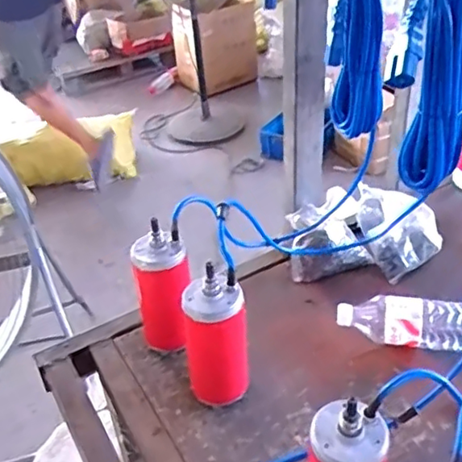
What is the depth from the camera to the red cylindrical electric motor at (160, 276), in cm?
84.2
